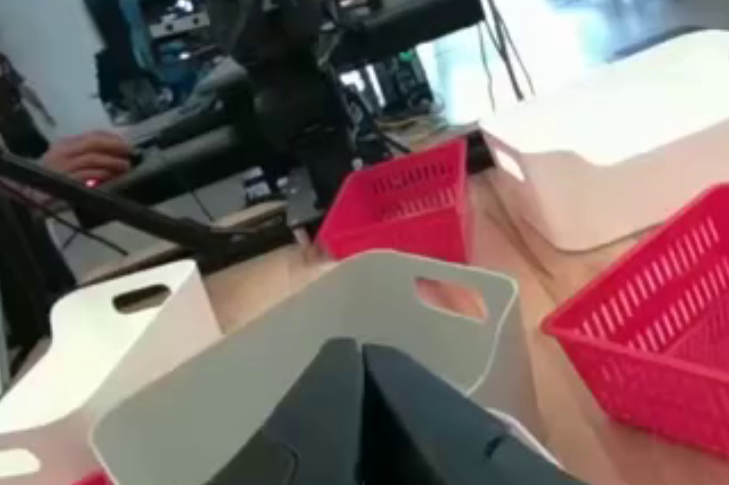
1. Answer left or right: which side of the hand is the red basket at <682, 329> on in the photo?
right
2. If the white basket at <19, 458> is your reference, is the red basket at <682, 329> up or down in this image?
up
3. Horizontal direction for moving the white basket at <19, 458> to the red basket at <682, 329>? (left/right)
right
